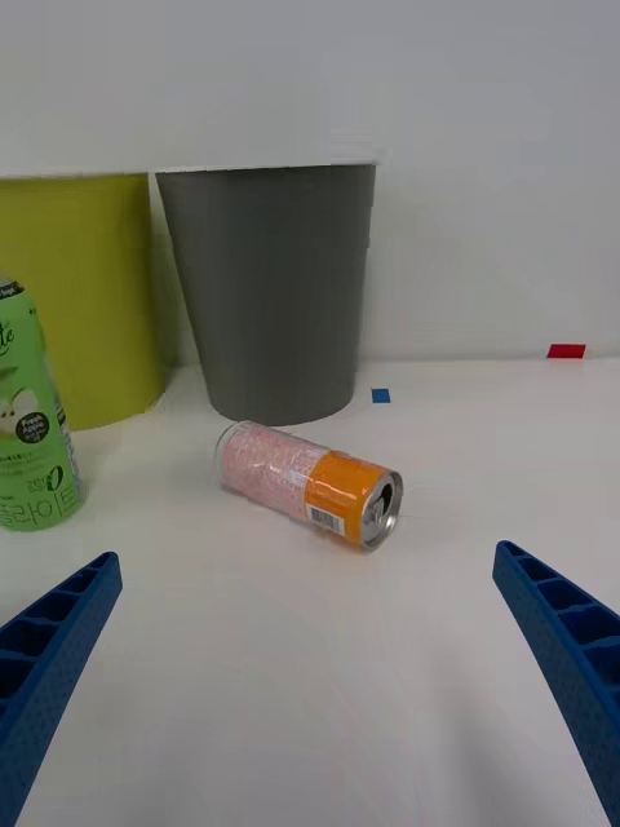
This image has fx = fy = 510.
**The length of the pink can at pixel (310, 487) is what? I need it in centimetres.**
13.4

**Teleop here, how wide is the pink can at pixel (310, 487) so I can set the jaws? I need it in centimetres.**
5.4

